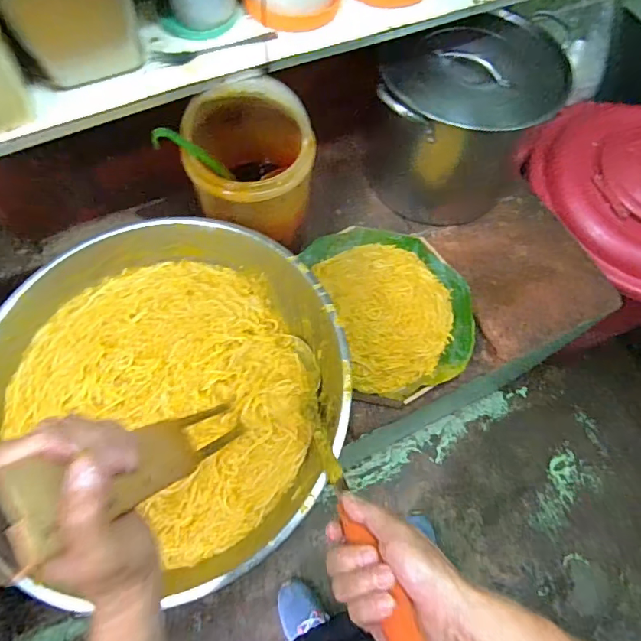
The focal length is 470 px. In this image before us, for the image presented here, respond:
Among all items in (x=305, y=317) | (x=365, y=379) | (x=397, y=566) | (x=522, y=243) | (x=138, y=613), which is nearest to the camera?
(x=138, y=613)

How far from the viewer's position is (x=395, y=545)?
0.383 metres

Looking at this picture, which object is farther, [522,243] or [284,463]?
[522,243]

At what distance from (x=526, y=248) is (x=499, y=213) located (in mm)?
88

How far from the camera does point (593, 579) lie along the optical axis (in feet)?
3.988

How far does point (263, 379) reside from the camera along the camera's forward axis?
0.633 meters

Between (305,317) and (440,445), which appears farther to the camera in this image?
(440,445)

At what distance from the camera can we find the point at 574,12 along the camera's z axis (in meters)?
0.920

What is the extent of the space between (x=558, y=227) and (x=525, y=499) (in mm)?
788

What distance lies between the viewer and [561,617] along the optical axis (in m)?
1.183

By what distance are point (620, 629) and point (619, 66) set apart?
1353 mm

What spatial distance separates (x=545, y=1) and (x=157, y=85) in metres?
0.868

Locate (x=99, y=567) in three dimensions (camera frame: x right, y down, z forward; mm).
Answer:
(-117, 130, 261)

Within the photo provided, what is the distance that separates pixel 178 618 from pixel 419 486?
0.655 m

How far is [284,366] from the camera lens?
0.646 m

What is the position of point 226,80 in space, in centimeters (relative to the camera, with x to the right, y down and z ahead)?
(-12.3, -31.6, 58.4)

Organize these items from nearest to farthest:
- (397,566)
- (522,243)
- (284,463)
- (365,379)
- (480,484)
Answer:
1. (397,566)
2. (284,463)
3. (365,379)
4. (522,243)
5. (480,484)

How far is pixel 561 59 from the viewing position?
2.353 ft

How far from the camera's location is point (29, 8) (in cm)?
44.1

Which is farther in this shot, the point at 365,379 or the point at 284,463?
the point at 365,379

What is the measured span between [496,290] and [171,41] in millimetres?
679

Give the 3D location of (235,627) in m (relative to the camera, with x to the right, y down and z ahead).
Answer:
(-0.199, 0.710, 1.158)

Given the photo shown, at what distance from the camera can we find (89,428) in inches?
12.00
